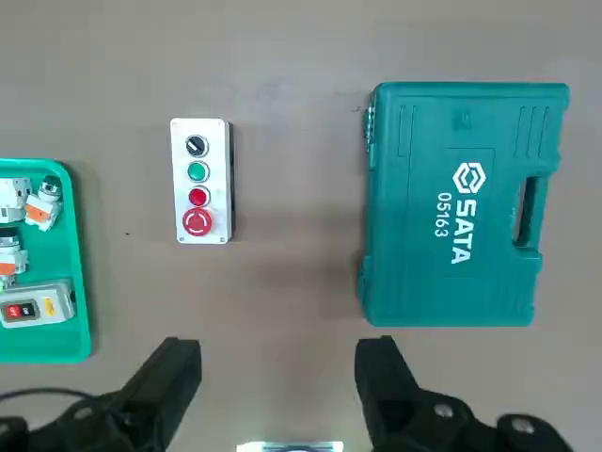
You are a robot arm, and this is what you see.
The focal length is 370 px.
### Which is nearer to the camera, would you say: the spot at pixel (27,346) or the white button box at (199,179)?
white button box at (199,179)

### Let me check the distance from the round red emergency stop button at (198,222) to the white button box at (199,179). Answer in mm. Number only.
57

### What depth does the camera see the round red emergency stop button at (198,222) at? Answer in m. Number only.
0.484

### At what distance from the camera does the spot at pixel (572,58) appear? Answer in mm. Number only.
518

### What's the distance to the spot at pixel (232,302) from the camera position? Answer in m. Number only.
0.604

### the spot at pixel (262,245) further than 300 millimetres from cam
yes

